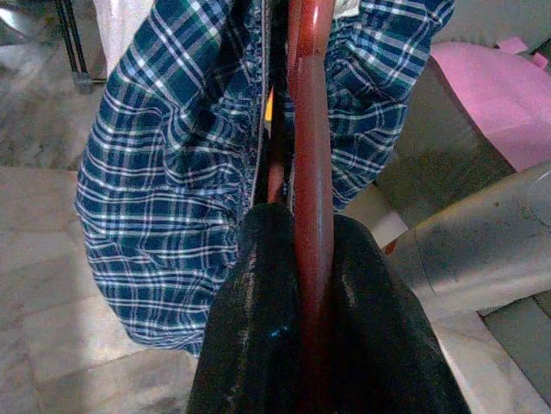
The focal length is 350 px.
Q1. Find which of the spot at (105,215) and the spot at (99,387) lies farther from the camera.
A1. the spot at (99,387)

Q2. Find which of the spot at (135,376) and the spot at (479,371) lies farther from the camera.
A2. the spot at (479,371)

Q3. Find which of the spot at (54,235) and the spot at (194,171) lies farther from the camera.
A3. the spot at (54,235)

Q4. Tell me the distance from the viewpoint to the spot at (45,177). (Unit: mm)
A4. approximately 971mm

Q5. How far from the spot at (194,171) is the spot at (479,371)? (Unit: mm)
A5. approximately 988mm

